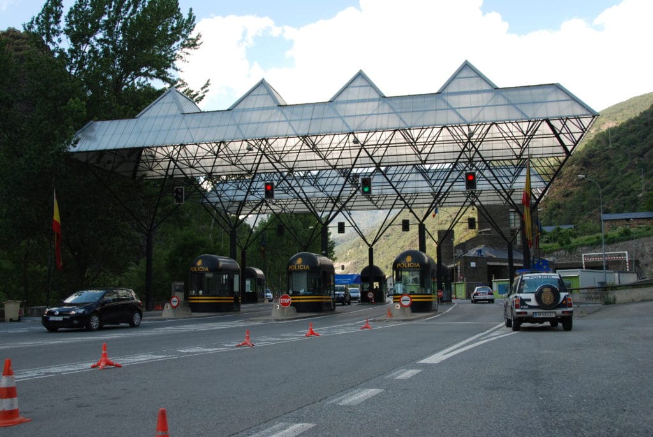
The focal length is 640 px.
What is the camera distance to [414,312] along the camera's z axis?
35.9 meters

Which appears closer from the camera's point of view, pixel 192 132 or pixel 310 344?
pixel 310 344

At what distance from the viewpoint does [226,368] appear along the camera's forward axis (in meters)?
11.8

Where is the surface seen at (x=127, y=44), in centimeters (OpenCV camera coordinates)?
(-1555, -1358, 5009)

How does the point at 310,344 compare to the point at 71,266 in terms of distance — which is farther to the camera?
the point at 71,266

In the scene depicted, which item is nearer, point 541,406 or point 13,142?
point 541,406

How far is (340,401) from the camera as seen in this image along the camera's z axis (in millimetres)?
8047

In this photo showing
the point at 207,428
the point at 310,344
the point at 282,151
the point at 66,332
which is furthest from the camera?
the point at 282,151

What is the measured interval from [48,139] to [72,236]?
646 cm

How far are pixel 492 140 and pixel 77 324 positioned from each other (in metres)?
30.0

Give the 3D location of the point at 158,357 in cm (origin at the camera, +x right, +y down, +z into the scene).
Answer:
(-367, 304, 1404)

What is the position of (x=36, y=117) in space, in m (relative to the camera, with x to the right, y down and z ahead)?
(-18.90, -6.61, 41.88)

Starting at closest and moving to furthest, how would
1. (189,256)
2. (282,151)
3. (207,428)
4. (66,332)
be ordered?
(207,428) → (66,332) → (282,151) → (189,256)

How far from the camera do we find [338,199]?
1991 inches

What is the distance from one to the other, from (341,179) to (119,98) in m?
21.3

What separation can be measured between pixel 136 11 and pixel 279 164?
54.0 feet

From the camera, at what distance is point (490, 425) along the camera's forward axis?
657 cm

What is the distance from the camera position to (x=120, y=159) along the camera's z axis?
46.0 m

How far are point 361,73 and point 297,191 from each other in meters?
26.0

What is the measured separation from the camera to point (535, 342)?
52.9 feet

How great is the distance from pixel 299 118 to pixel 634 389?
32.6 meters

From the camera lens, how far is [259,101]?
4091 cm

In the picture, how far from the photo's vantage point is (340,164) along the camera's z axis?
5112cm
